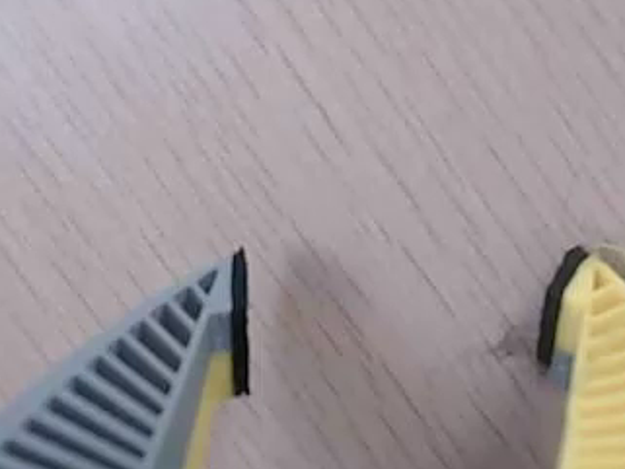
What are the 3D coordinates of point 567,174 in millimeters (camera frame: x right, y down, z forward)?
(34, -8, 120)

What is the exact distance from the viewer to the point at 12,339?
0.449 ft

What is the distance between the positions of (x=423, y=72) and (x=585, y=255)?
0.106 ft

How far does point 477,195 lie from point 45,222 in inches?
2.49

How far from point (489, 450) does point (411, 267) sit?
0.095ft

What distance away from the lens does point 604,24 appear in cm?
11.5

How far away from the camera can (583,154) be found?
0.391 feet

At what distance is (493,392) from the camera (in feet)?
0.42

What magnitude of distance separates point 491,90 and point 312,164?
0.087 ft

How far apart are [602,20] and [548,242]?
0.03m

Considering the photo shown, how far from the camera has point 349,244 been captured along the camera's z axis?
0.414ft

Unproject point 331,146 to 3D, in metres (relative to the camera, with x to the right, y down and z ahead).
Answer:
(0.003, -0.012, 0.123)

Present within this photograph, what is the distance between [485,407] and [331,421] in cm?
2.2

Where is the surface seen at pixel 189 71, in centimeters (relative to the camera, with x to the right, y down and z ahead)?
(-1.7, -2.3, 12.3)

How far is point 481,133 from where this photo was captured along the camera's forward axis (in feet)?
0.39

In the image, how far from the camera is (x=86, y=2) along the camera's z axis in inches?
4.83

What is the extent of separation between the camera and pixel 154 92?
12.5cm

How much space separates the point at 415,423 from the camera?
0.13 meters
